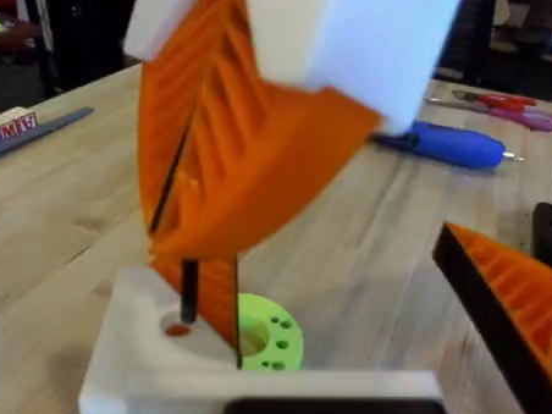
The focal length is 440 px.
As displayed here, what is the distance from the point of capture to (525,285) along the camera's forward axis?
0.347ft

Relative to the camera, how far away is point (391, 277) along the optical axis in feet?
1.41

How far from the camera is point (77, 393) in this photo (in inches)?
11.69

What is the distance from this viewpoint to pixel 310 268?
0.43 m

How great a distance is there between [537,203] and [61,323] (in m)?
0.54

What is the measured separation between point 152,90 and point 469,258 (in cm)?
10.9

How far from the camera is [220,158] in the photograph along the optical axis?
110mm

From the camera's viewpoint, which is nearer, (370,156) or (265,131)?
(265,131)

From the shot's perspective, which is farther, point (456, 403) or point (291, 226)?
point (291, 226)

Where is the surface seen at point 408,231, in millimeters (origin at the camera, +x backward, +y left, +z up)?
(-492, -141, -26)

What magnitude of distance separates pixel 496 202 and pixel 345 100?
524mm

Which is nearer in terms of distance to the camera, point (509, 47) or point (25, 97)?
point (509, 47)

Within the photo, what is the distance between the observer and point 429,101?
809 mm

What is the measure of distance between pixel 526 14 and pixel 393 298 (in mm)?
1880

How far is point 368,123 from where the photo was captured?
0.325 feet

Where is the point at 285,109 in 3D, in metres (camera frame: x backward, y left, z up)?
(-0.097, -0.002, 0.021)

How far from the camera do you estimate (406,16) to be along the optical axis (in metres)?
0.09
